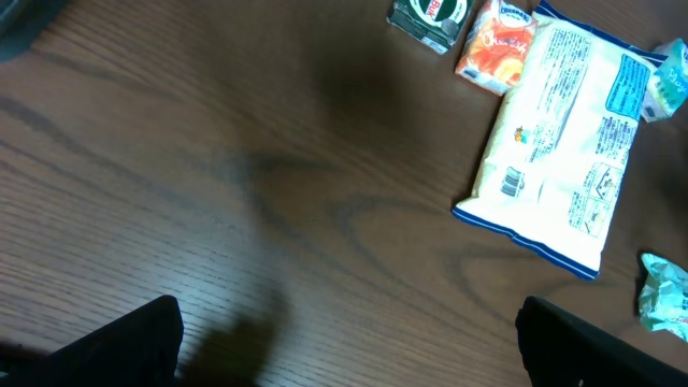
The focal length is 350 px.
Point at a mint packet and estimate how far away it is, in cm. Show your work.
Pixel: (662, 300)
Edges: (663, 258), (663, 329)
Apparent span = 329 − 258 = 71 px
Actual span ≈ 7.0 cm
Depth = focal length × actual span ÷ apparent span = 350 × 7.0 ÷ 71 = 34.5 cm
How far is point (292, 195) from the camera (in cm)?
28.6
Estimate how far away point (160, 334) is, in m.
0.088
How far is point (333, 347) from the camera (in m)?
0.286
